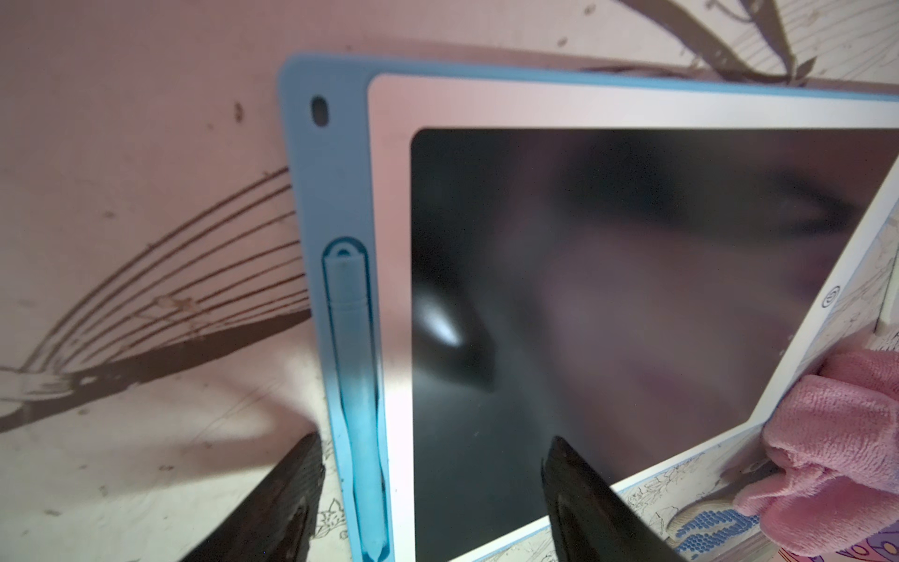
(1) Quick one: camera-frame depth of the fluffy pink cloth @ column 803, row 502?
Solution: The fluffy pink cloth @ column 803, row 502 sits about 227 mm away.
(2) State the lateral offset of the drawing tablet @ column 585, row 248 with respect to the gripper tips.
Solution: My estimate is 43 mm to the right.
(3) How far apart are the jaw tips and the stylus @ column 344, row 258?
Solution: Distance is 63 mm.
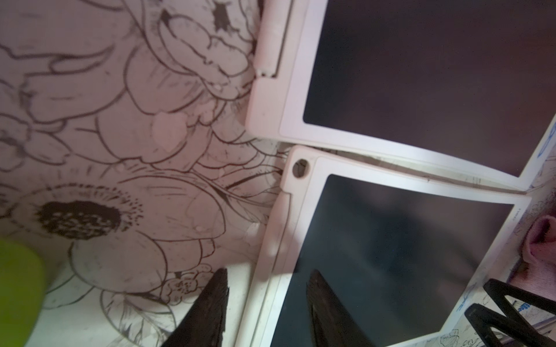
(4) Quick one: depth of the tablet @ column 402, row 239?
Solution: The tablet @ column 402, row 239 sits about 125 mm away.
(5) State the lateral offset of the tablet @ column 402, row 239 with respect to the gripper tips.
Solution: My estimate is 86 mm to the right.
